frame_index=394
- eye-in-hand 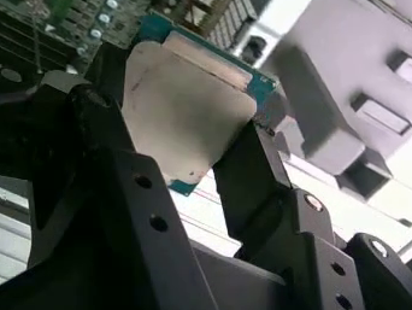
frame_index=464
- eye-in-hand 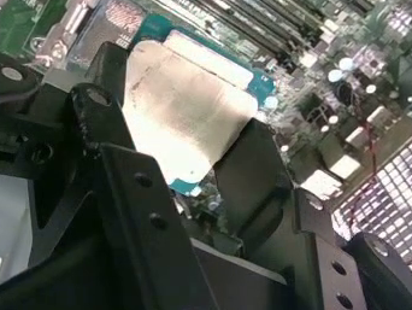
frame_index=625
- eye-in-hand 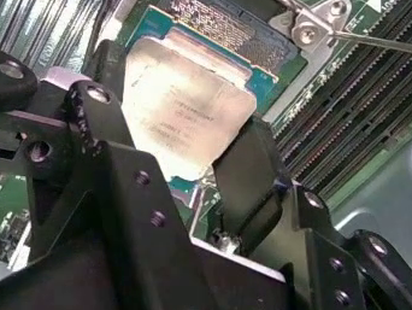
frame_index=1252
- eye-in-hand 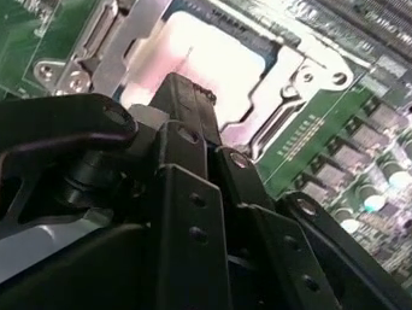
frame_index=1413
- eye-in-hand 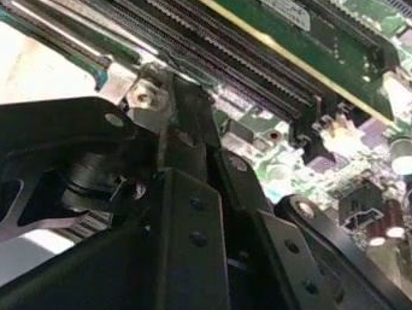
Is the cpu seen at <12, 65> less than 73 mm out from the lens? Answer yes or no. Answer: No
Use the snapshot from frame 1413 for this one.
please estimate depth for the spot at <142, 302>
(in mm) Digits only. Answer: 73
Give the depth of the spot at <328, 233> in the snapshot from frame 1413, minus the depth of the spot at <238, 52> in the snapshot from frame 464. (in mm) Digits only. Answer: -171
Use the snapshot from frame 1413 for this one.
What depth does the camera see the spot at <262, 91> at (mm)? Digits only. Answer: 151
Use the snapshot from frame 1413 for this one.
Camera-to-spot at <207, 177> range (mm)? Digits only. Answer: 126
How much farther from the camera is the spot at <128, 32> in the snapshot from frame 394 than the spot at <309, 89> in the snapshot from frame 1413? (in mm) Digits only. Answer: 239
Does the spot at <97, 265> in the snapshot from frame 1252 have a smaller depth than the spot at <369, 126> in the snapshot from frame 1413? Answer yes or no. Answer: Yes
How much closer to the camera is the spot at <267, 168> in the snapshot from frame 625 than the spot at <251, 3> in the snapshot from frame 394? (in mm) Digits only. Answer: 163
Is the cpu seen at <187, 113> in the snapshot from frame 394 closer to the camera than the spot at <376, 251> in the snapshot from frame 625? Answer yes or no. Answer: No
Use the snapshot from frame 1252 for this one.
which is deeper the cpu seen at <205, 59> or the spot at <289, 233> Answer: cpu seen at <205, 59>
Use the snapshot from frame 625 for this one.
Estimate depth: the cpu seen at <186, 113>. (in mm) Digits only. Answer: 151
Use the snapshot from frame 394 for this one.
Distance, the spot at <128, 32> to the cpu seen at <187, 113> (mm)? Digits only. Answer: 260
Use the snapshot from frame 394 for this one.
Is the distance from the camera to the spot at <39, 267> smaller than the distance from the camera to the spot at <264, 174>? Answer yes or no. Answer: Yes
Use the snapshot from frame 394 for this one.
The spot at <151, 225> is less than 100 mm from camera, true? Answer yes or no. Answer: Yes
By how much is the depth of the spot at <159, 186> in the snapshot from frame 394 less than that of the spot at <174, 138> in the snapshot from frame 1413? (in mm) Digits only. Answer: 35
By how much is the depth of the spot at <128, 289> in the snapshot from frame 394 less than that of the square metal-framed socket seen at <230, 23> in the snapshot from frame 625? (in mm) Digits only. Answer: 99
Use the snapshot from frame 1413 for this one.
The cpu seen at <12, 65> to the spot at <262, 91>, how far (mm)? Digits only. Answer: 83
